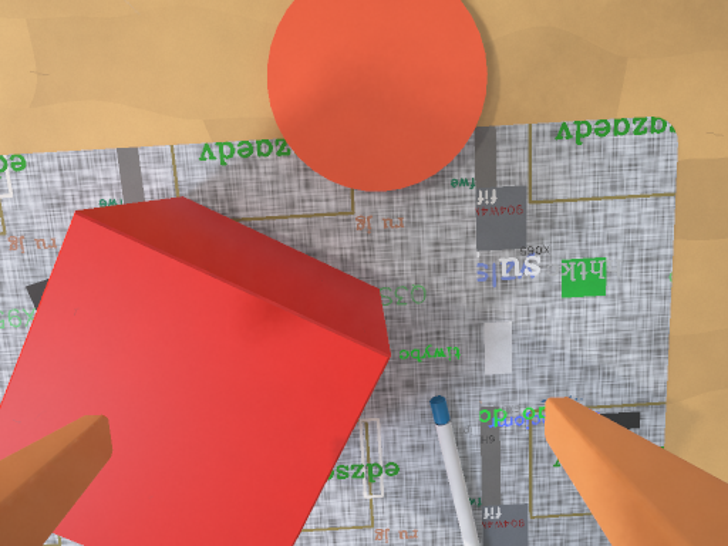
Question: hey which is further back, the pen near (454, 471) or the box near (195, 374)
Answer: The pen

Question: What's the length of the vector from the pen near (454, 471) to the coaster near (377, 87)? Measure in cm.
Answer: 18.6 cm

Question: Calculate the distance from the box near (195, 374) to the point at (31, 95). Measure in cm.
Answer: 16.7 cm

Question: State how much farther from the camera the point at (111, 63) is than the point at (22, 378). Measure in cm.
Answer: 7.7 cm

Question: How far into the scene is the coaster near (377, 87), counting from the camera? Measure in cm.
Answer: 23.9 cm

